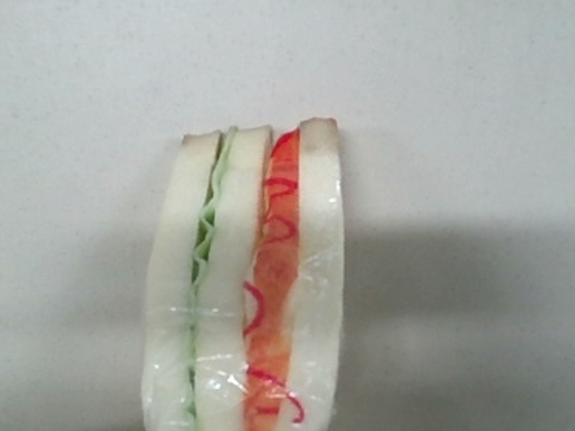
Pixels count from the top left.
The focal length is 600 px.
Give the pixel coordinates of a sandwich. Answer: <248, 352>
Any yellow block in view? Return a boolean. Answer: false
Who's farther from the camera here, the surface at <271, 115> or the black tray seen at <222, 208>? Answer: can't see any black tray
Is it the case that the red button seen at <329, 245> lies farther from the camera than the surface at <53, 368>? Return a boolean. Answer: not visible
